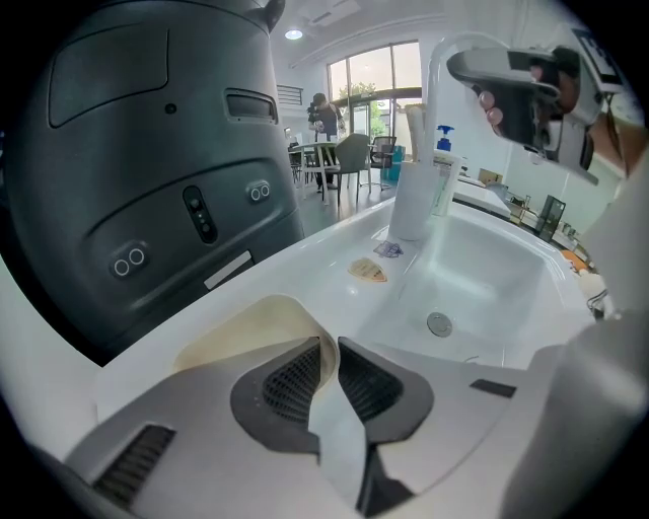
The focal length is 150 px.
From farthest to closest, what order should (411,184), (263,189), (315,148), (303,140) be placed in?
(303,140)
(315,148)
(263,189)
(411,184)

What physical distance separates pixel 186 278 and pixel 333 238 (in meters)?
0.225

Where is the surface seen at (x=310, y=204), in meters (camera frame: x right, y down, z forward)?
(-0.213, -0.811, 2.061)

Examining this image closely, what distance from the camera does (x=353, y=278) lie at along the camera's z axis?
0.167 m

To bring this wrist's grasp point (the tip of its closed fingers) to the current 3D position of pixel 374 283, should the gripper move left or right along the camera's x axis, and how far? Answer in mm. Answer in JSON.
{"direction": "right", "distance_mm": 46}

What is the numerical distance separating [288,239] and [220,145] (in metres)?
0.242

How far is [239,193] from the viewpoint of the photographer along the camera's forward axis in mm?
225

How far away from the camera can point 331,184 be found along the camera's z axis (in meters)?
2.357

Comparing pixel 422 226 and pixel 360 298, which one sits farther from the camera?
pixel 422 226

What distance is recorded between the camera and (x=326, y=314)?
137mm

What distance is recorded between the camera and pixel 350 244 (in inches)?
8.06

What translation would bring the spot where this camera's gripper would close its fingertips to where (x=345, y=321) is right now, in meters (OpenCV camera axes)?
(0.009, 0.000, 0.020)

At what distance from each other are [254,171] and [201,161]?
0.095 metres

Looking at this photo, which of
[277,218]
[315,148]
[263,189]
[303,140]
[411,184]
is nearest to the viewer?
[411,184]

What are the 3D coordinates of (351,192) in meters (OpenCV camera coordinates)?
(0.414, -1.146, 2.358)

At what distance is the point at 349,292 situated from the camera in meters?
0.153

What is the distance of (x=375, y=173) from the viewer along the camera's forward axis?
9.527ft

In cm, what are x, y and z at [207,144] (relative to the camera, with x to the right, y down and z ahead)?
(-16.7, -16.6, 15.1)

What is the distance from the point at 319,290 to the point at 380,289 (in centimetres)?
6.5

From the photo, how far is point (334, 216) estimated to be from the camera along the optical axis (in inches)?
68.06

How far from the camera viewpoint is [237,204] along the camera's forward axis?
0.749ft

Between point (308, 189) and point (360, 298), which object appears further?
point (308, 189)

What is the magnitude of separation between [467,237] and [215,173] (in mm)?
472

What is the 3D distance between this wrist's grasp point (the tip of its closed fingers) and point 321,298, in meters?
0.044

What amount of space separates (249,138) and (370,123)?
5.267 m

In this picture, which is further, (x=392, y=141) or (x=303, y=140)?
(x=303, y=140)
